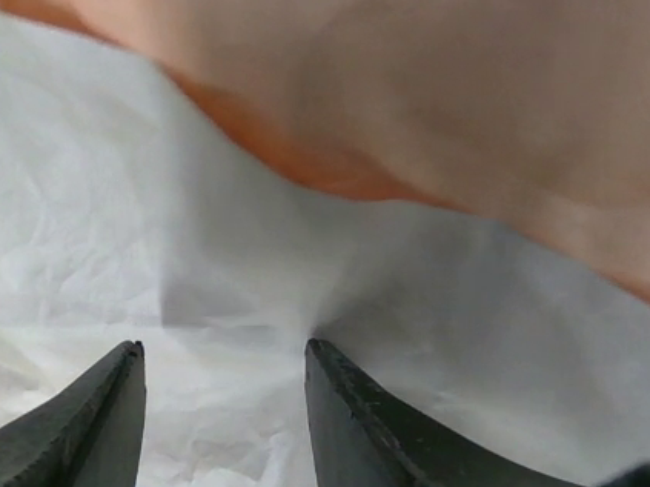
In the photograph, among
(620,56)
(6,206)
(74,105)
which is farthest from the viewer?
(6,206)

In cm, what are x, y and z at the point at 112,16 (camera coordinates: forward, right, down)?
(12.3, -4.0, -4.3)

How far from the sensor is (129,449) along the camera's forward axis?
121 mm

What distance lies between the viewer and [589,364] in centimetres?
12.1

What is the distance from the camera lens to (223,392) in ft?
0.54

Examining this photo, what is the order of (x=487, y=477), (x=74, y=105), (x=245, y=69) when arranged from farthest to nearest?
(x=74, y=105) > (x=245, y=69) > (x=487, y=477)

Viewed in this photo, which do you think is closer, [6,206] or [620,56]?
[620,56]

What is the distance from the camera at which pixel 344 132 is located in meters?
0.12

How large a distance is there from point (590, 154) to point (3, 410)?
19.8 cm

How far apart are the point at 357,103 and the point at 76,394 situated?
0.07 metres

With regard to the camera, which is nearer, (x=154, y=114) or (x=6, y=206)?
(x=154, y=114)

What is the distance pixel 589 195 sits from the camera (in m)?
0.11

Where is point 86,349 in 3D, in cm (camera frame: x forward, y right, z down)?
(17.7, -6.6, 2.9)

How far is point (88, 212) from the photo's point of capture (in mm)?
153

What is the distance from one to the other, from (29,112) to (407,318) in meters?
0.10

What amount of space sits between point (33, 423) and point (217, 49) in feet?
0.23

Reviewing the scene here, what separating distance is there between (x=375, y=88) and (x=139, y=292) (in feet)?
0.26

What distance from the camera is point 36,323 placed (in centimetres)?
17.6

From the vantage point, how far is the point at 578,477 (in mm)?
130

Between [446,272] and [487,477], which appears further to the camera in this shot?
[446,272]

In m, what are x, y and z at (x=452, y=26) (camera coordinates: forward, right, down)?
(0.101, 0.018, -0.031)

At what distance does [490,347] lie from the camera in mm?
128

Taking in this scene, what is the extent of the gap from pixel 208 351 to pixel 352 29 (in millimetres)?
86
